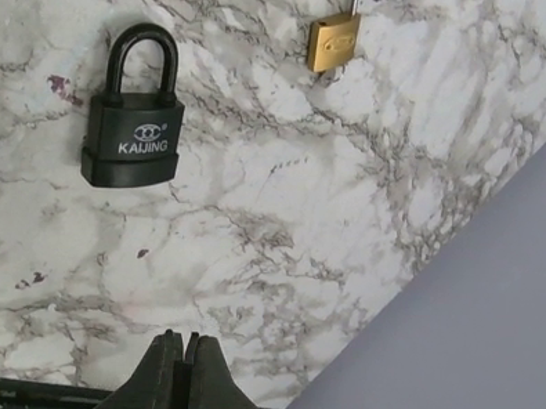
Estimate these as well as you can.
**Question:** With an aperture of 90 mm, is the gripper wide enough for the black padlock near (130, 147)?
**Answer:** Yes

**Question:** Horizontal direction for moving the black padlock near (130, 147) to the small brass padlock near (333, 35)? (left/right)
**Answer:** Right

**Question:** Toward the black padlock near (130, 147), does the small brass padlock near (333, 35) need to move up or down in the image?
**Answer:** Down

